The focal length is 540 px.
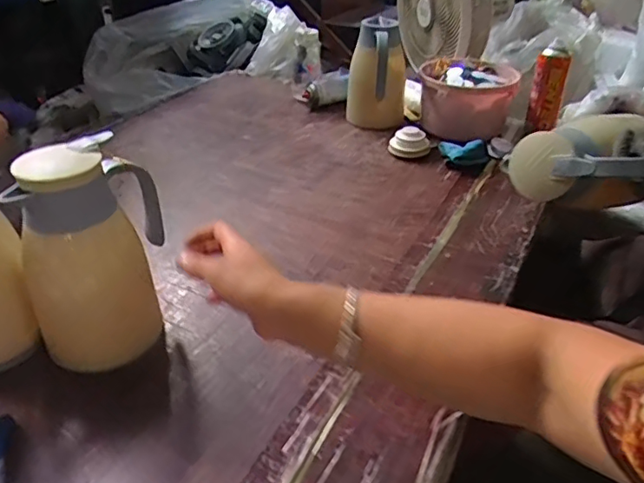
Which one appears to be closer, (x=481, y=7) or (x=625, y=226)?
(x=625, y=226)

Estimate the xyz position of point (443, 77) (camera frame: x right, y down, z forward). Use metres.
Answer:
(0.281, -0.379, 1.258)

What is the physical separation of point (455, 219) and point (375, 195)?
15.6 cm

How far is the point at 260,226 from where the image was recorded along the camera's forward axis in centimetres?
91.6

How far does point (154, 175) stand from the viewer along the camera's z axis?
1.099 m

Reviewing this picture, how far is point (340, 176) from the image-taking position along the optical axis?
1.064 metres

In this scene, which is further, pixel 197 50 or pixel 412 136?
pixel 197 50

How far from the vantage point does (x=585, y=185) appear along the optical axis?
26.94 inches

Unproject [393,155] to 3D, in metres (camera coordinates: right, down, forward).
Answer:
(0.151, -0.180, 1.142)

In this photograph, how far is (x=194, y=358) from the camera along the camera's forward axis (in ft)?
2.199

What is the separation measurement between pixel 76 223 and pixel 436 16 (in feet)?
3.611

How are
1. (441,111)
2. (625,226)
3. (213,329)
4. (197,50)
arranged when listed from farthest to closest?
(197,50)
(441,111)
(625,226)
(213,329)

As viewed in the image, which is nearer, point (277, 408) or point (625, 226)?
point (277, 408)

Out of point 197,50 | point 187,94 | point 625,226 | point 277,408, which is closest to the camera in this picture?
point 277,408

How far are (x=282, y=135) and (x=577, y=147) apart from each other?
738 mm

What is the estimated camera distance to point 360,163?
3.619 ft

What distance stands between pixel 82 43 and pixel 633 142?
2.093 meters

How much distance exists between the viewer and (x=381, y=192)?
102.8cm

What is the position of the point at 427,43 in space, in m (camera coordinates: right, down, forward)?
(0.285, -0.536, 1.464)

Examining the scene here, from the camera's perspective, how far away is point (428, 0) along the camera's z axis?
55.64 inches

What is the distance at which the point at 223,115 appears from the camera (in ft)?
4.520

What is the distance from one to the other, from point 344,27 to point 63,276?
2.444 meters

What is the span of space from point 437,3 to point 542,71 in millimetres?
409
